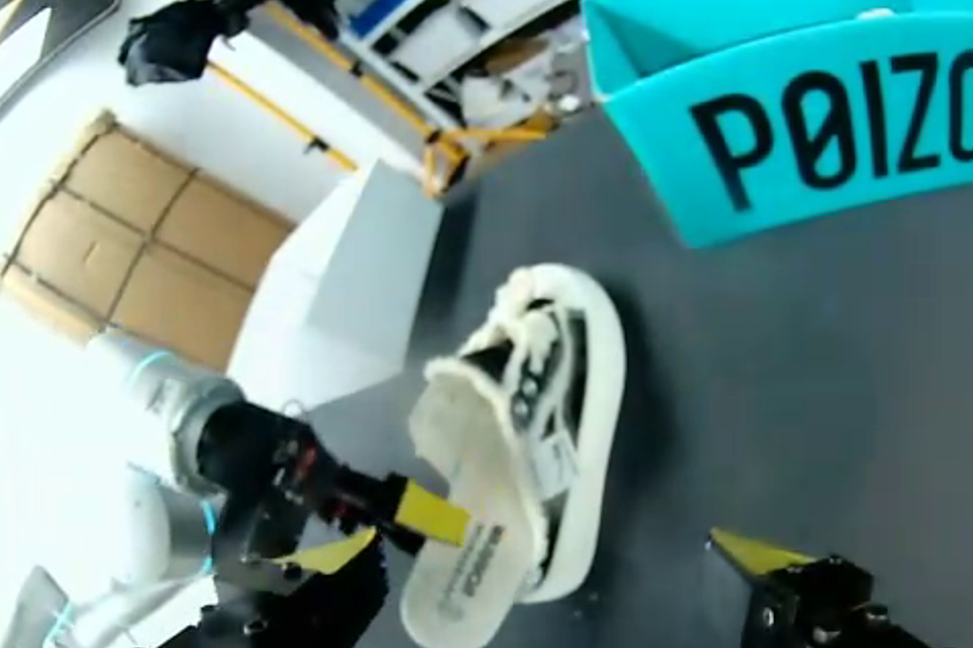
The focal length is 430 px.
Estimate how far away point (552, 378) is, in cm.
28.0
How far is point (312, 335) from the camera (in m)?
0.43
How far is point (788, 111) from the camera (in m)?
0.20
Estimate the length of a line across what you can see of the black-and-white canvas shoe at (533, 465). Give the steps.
True size ≈ 13.0 cm
Endpoints: (416, 445), (604, 478)
Size in pixels = sqrt((604 - 416)^2 + (478 - 445)^2) = 191 px
